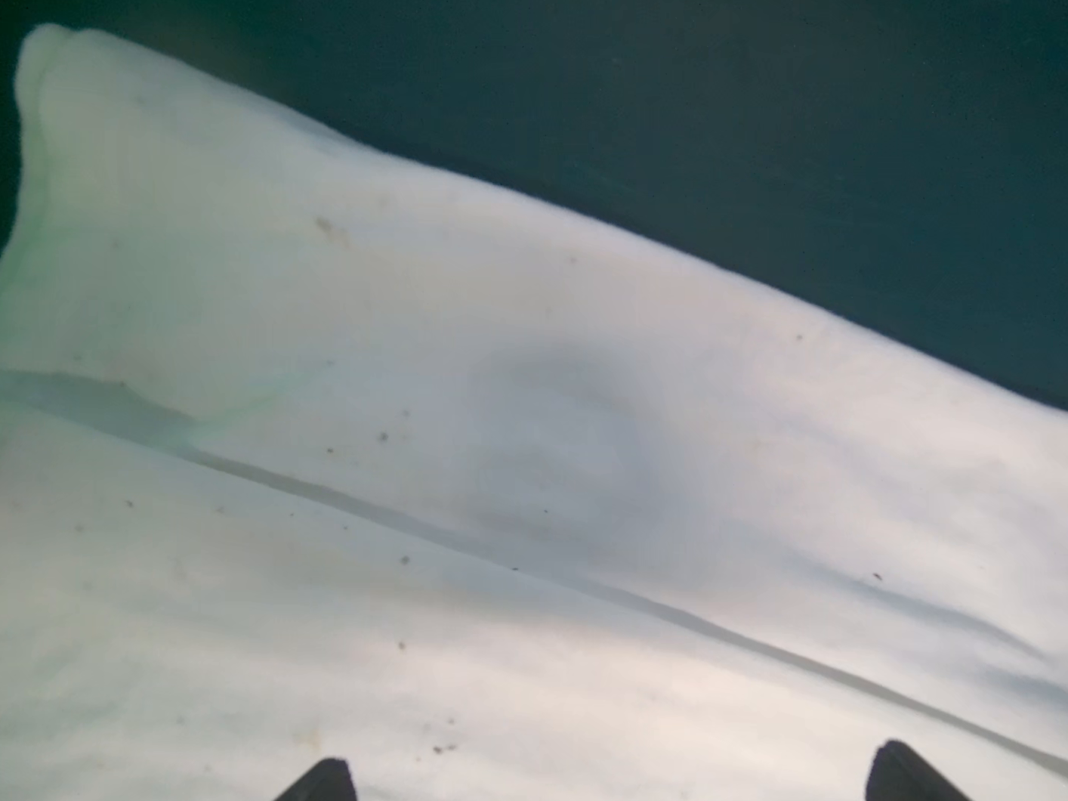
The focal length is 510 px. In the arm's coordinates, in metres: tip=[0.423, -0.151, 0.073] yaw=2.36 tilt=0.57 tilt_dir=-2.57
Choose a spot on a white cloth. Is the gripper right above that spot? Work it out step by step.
White cloth: at (362, 465)
Spot straight below the gripper: (567, 659)
Offset right in the image ≈ -0.061 m
Offset up in the image ≈ 0.054 m
Image right, in the arm's axes = (cos(yaw), sin(yaw)) = (cos(2.36), sin(2.36)) = (-0.710, 0.704)
Image up, in the arm's axes = (-sin(yaw), cos(yaw)) = (-0.704, -0.710)
Move = offset right × image right + offset up × image up = -0.061 × (-0.710, 0.704) + 0.054 × (-0.704, -0.710) = (0.005, -0.081) m
New position = tip + move = (0.423, -0.151) + (0.005, -0.081) = (0.428, -0.232) m
Distance to move = √(0.005² + (-0.081)²) = 0.081 m
Lined up (within 0.02 m)? 0.081 ≥ 0.02, so no
